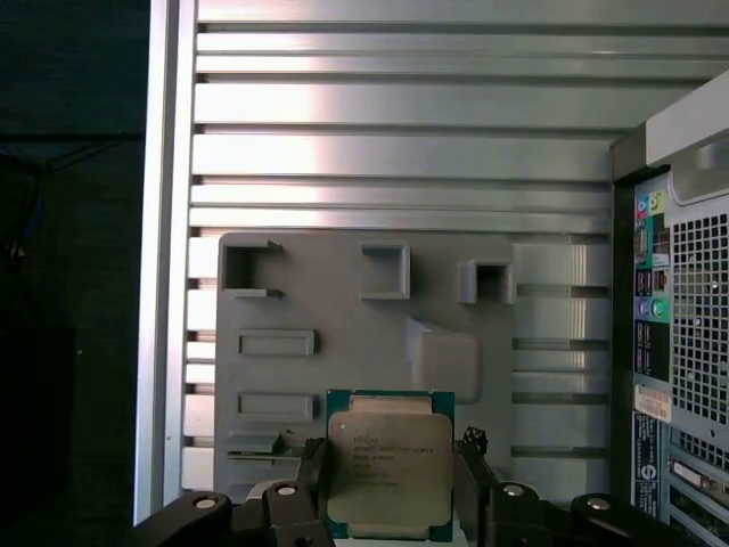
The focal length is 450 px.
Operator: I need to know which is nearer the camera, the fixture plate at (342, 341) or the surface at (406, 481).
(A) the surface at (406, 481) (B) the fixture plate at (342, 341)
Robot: (A) the surface at (406, 481)
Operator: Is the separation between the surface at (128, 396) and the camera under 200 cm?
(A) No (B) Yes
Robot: (B) Yes
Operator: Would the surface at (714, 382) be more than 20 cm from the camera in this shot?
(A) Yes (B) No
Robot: (A) Yes
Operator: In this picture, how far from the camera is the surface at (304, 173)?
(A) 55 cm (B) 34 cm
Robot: (B) 34 cm
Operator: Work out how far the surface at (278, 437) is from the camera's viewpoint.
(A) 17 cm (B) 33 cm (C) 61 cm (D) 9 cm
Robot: (B) 33 cm
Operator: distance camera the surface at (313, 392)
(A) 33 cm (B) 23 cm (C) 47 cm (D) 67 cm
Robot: (A) 33 cm
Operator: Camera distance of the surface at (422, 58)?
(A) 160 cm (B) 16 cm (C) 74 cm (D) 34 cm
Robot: (D) 34 cm
